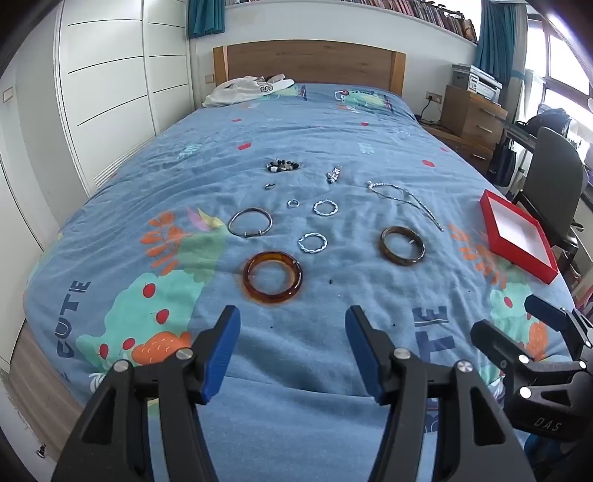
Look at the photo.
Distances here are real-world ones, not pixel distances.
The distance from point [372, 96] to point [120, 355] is 1.680 m.
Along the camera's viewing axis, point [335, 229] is 0.347 m out.
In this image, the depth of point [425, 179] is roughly 0.478 m.
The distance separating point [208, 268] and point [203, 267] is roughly 0.009 m.
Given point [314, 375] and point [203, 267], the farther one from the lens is point [203, 267].
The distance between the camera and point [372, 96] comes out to 1.191 m.
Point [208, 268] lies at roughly 0.299 m from the camera.
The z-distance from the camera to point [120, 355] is 0.197 m.
